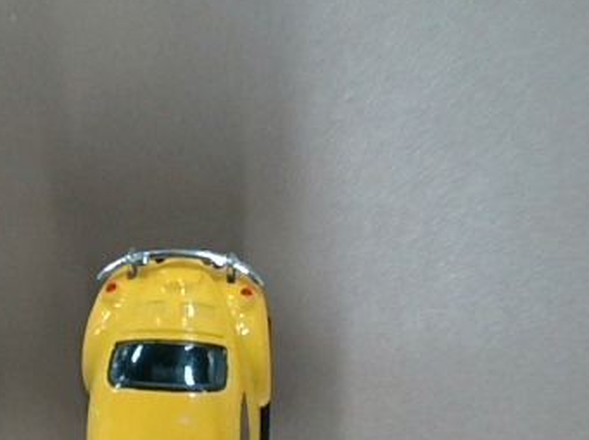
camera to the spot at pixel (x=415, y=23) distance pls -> about 19 cm
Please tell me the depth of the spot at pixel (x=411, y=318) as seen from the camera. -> about 20 cm
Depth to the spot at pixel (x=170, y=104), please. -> about 19 cm
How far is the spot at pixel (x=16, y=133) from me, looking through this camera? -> about 19 cm
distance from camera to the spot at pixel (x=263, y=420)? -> about 18 cm
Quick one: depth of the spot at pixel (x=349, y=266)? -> about 20 cm
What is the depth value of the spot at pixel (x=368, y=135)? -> about 19 cm
